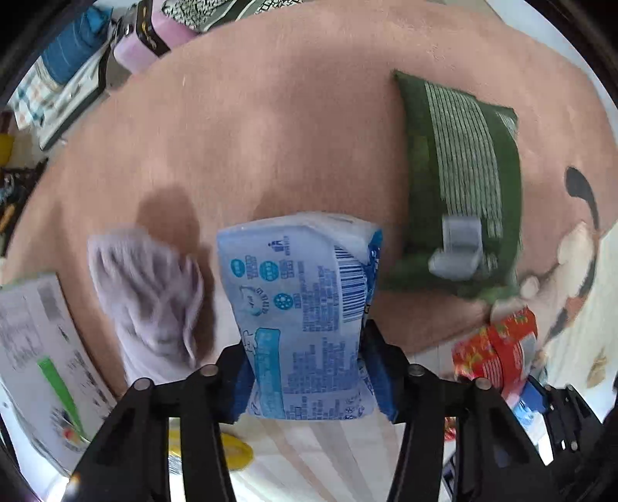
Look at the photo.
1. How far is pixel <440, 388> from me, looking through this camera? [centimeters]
roughly 6.3 centimeters
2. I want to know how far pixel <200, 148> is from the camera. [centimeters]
roughly 9.3 centimeters
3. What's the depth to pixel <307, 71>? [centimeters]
roughly 8.4 centimeters
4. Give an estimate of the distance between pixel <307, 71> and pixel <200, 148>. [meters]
roughly 0.063 meters
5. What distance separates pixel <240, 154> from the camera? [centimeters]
roughly 9.4 centimeters
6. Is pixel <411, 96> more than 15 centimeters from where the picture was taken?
no
